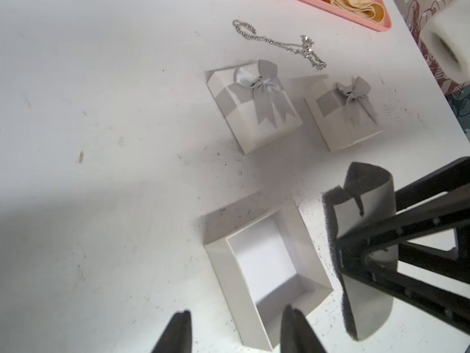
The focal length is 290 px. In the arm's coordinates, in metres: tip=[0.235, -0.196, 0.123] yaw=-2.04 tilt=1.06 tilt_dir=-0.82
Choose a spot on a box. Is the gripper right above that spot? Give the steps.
Box: pixel (268, 267)
Where the gripper would land: (142, 323)
Gap right in the picture ≈ 0.096 m
Gap up in the picture ≈ 0.038 m
Picture right, in the arm's axes = (cos(yaw), sin(yaw)) = (cos(-2.04), sin(-2.04)) = (-0.452, -0.892)
Picture up, in the arm's axes = (-sin(yaw), cos(yaw)) = (0.892, -0.452)
Move = gap right × picture right + gap up × picture up = 0.096 × (-0.452, -0.892) + 0.038 × (0.892, -0.452) = (-0.009, -0.103) m
New position = tip + move = (0.235, -0.196) + (-0.009, -0.103) = (0.226, -0.299) m
Distance to move = √((-0.009)² + (-0.103)²) = 0.103 m
Lined up (within 0.02 m)? 0.103 ≥ 0.02, so no
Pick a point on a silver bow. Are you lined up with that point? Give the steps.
Silver bow: pixel (357, 92)
Where the gripper would land: (142, 323)
Gap right in the picture ≈ 0.201 m
Gap up in the picture ≈ 0.218 m
Picture right, in the arm's axes = (cos(yaw), sin(yaw)) = (cos(-2.04), sin(-2.04)) = (-0.452, -0.892)
Picture up, in the arm's axes = (-sin(yaw), cos(yaw)) = (0.892, -0.452)
Move = gap right × picture right + gap up × picture up = 0.201 × (-0.452, -0.892) + 0.218 × (0.892, -0.452) = (0.104, -0.278) m
New position = tip + move = (0.235, -0.196) + (0.104, -0.278) = (0.339, -0.474) m
Distance to move = √(0.104² + (-0.278)²) = 0.297 m
Lined up (within 0.02 m)? 0.297 ≥ 0.02, so no
